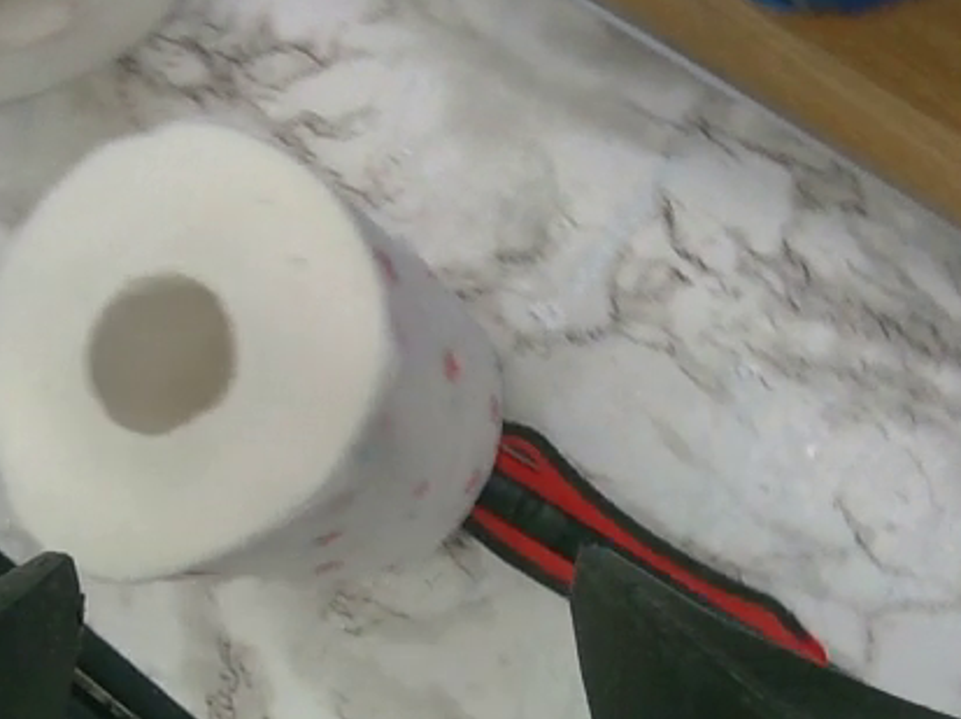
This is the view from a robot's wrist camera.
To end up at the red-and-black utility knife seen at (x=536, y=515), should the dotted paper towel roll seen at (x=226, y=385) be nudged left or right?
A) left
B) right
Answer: B
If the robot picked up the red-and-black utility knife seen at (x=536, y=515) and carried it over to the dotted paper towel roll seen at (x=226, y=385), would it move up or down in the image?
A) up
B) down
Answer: A
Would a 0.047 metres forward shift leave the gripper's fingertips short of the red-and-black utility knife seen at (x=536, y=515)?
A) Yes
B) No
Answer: A
